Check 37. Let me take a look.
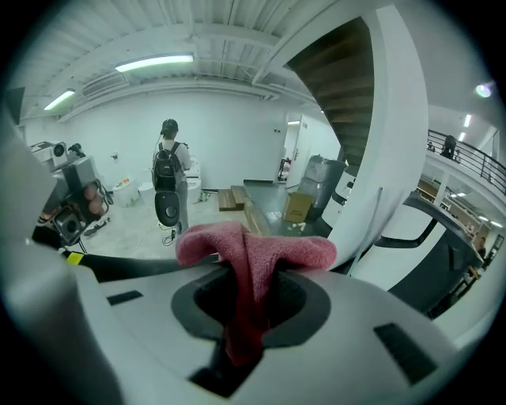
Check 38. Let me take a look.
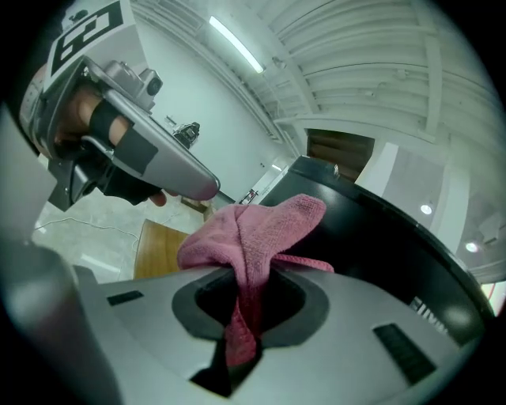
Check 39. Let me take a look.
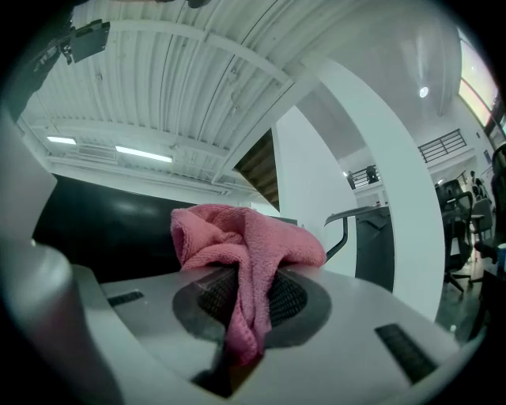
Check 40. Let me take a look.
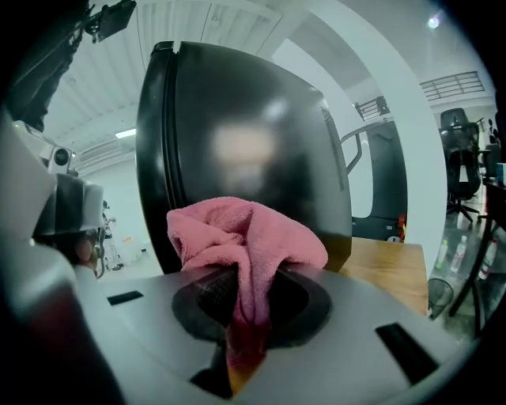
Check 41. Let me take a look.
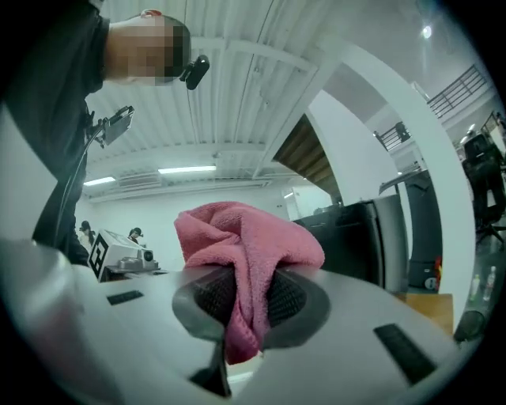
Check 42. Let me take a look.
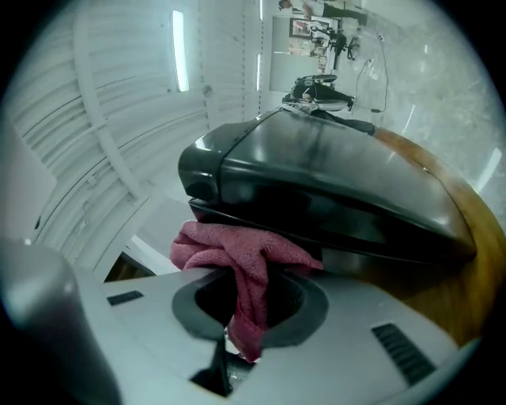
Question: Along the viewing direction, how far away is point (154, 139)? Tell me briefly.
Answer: Point (154, 139) lies at roughly 1.31 meters from the camera.

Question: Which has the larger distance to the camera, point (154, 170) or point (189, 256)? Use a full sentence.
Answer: Measured from the camera, the farther of point (154, 170) and point (189, 256) is point (154, 170).

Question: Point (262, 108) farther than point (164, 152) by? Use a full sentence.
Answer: Behind point (164, 152), at a greater camera distance, sits point (262, 108), by 3.10 meters.

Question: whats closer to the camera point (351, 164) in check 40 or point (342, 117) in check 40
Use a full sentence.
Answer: In the depth comparison of point (351, 164) in check 40 and point (342, 117) in check 40, the closer one is point (351, 164) in check 40.

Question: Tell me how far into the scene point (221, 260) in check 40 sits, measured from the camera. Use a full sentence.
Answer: The distance between the lens and point (221, 260) in check 40 is 0.09 meters.

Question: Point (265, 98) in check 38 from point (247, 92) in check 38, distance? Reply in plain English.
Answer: Straight-line distance, point (265, 98) in check 38 to point (247, 92) in check 38: 0.46 meters.

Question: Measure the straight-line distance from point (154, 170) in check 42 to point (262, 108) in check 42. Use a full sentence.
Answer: The distance from point (154, 170) in check 42 to point (262, 108) in check 42 is 5.25 meters.

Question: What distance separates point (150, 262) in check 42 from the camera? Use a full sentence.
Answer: The camera sees point (150, 262) in check 42 at a depth of 0.94 meters.

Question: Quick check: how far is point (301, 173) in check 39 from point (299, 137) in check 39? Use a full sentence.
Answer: distance from point (301, 173) in check 39 to point (299, 137) in check 39 is roughly 0.76 meters

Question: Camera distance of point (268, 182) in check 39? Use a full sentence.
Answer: The distance between the lens and point (268, 182) in check 39 is 2.74 meters.

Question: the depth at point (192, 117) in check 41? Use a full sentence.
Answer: From the lens, point (192, 117) in check 41 is about 1.53 meters away.

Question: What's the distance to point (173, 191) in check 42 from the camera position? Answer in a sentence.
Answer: The camera's distance to point (173, 191) in check 42 comes out to 1.39 meters.

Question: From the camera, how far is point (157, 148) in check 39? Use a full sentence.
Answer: The photo places point (157, 148) in check 39 at a depth of 2.10 meters.

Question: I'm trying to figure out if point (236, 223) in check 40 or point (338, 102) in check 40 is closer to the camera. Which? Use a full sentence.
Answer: In the comparison between point (236, 223) in check 40 and point (338, 102) in check 40, the closer to the camera is point (236, 223) in check 40.

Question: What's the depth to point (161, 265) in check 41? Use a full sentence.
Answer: Point (161, 265) in check 41 has a depth from the camera of 2.57 meters.

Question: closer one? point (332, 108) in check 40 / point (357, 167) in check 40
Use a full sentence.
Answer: Checking point (332, 108) in check 40 against point (357, 167) in check 40, the one with less depth is point (357, 167) in check 40.

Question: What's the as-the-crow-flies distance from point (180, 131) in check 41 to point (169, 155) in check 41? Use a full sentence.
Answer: Measured in 3D, the distance from point (180, 131) in check 41 to point (169, 155) in check 41 is 0.56 meters.

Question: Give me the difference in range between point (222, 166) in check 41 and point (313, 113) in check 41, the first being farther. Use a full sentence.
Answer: Relative to point (313, 113) in check 41, point (222, 166) in check 41 is further back by 1.68 meters.

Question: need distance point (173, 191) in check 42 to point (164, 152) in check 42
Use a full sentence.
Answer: Measured point to point, point (173, 191) in check 42 and point (164, 152) in check 42 are 0.74 meters apart.

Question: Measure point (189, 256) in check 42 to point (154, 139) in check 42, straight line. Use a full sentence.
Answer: In the real scene, point (189, 256) in check 42 and point (154, 139) in check 42 are separated by 2.02 meters, point to point.

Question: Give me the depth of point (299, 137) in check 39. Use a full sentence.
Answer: The camera sees point (299, 137) in check 39 at a depth of 1.78 meters.

